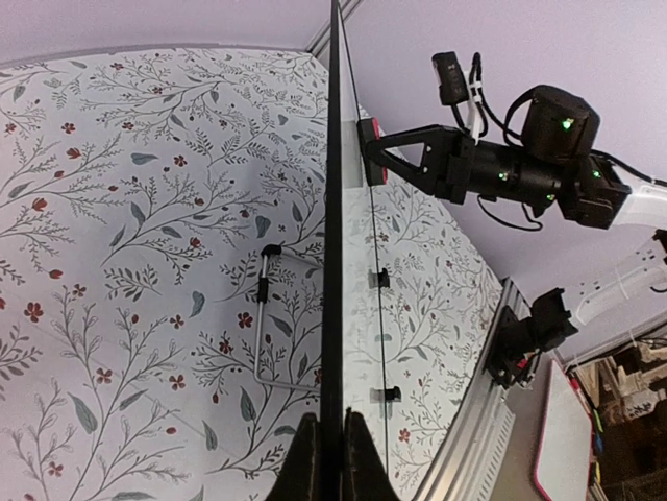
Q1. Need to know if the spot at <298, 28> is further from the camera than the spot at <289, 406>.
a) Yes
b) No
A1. a) Yes

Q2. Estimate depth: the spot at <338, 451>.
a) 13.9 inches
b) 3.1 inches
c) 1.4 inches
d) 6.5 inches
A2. b) 3.1 inches

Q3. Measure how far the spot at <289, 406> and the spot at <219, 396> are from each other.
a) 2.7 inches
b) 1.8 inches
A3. a) 2.7 inches

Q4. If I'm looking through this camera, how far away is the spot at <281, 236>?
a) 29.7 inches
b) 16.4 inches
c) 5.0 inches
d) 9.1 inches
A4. b) 16.4 inches

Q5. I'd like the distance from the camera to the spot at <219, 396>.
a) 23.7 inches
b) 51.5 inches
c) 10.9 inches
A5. c) 10.9 inches

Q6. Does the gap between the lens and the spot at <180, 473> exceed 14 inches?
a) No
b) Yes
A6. a) No

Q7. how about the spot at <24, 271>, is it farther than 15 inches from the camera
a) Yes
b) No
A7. b) No

